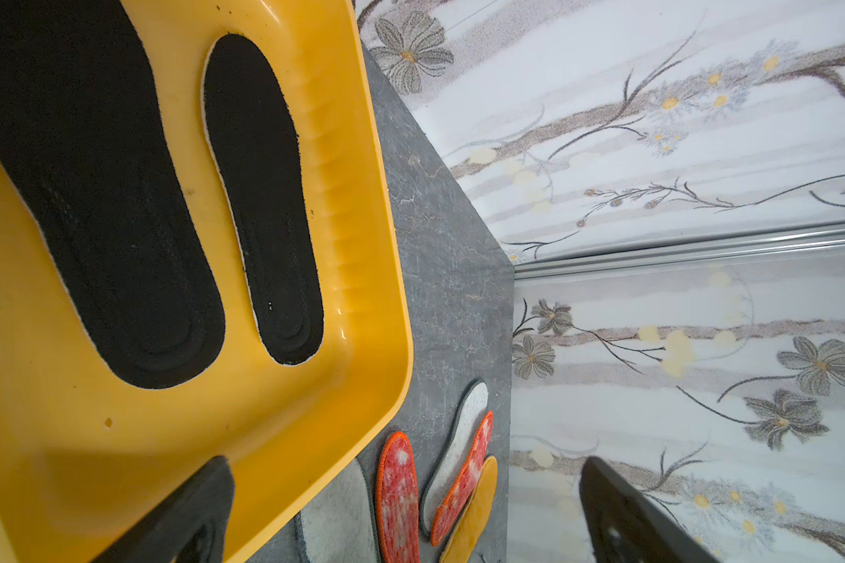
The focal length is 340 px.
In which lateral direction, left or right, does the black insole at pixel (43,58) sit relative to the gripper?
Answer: left
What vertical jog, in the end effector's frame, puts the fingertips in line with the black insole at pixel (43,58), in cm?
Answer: up 10.6 centimeters
